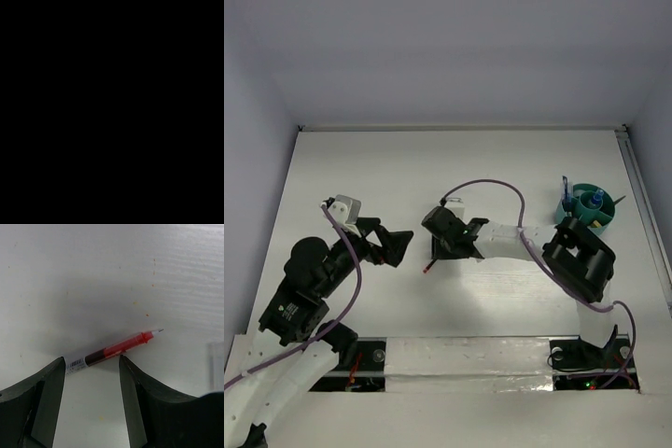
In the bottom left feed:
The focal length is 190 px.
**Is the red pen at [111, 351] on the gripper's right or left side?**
Right, as far as I can tell.

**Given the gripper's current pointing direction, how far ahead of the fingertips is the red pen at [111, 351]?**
About 5 mm.

